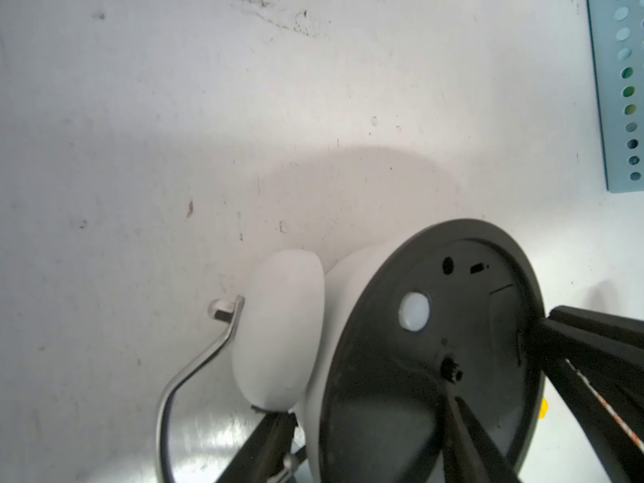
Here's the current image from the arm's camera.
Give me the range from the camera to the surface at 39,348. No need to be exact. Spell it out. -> Nine centimetres.
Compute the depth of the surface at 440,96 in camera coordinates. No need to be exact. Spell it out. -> Seventeen centimetres.
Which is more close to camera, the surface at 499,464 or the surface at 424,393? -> The surface at 499,464.
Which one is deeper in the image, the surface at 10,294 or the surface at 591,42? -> The surface at 591,42.
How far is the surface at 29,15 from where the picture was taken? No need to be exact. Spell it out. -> Nine centimetres.
